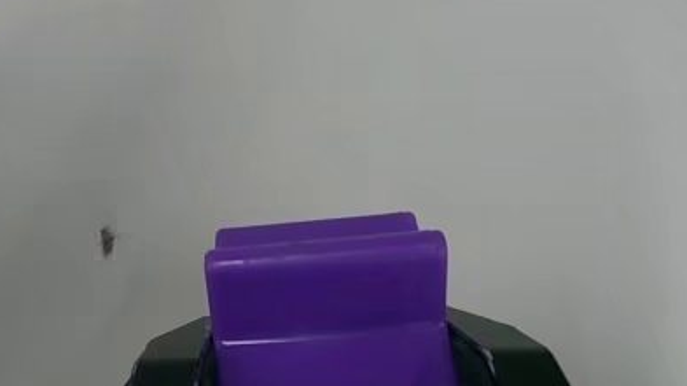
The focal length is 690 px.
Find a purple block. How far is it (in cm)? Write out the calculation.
Position in the image: (329, 310)
Opposite edges: (215, 345), (445, 326)
Span in pixels = sqrt((445 - 215)^2 + (345 - 326)^2) = 231 px
Real span ≈ 2.8 cm
Depth = focal length * real span / span in pixels = 690 * 2.8 / 231 = 8.4 cm
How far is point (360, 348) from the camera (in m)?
0.084
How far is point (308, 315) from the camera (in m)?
0.084
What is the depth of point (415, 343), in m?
0.083
